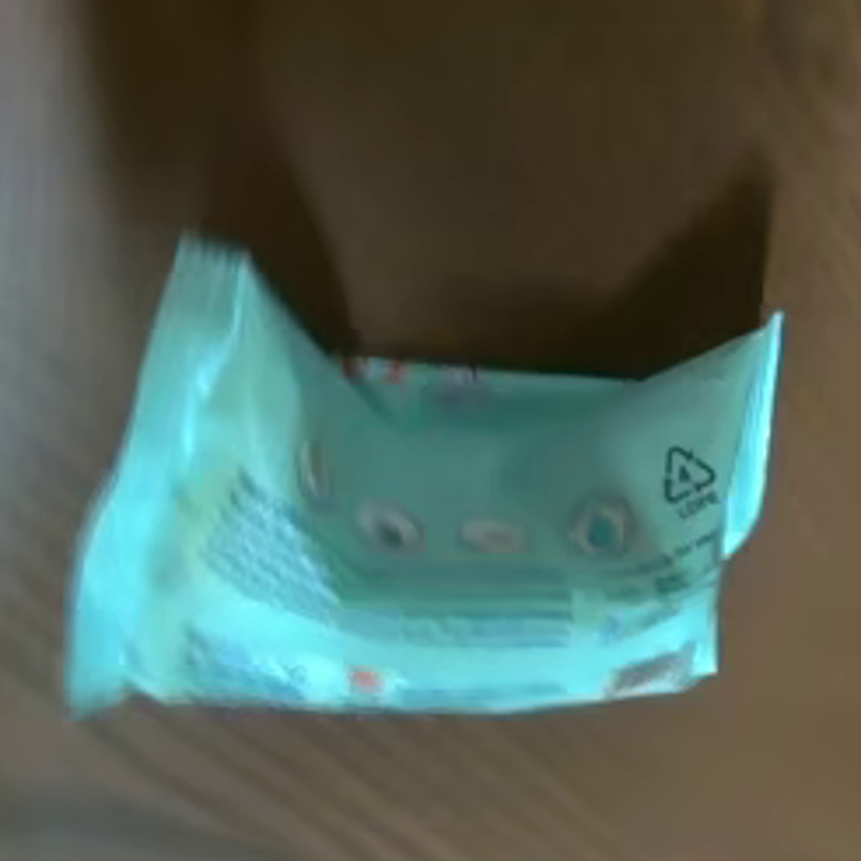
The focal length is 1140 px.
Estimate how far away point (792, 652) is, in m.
0.274
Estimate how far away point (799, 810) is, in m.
0.303
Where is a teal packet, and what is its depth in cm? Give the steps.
Position in the image: (397, 537)
Edge pixels: (117, 471), (731, 552)
Apparent span = √((731 - 117)² + (552 - 471)²) = 619 px
Physical span ≈ 10.0 cm
Depth = focal length × physical span / apparent span = 1140 × 10.0 / 619 = 18.4 cm
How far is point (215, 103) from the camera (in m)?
0.174
